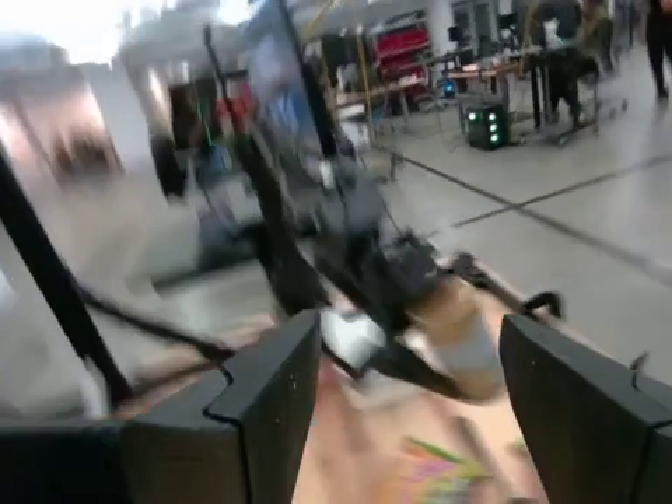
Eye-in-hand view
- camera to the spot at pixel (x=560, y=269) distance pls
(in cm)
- About 244.4 cm from the camera.
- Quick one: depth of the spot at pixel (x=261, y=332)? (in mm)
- I'd estimate 966 mm.
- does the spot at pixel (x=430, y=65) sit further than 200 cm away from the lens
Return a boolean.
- true
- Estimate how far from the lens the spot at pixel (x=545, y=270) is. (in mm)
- Its depth is about 2471 mm.
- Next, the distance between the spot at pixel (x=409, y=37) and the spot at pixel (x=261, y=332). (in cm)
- roughly 504.7 cm
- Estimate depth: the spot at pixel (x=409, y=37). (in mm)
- About 5155 mm.
